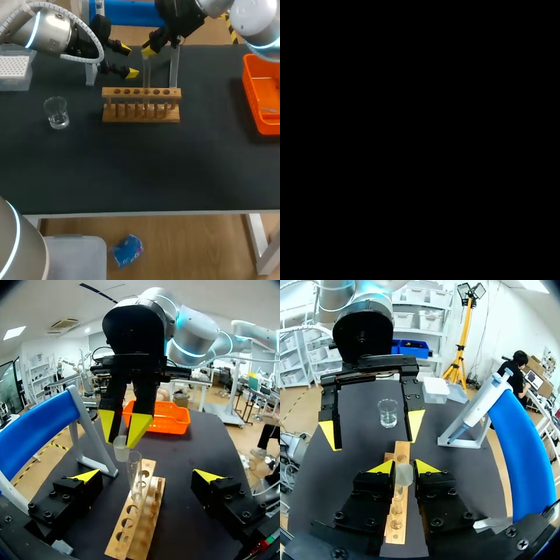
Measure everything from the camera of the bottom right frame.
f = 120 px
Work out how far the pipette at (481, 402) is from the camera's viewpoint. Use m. 0.21 m
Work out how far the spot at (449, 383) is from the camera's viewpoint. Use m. 0.65 m
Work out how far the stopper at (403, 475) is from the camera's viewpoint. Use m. 0.09 m
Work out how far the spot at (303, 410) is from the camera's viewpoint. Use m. 1.30 m
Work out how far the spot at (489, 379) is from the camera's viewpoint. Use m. 0.20 m
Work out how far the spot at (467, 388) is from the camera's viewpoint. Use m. 2.26 m
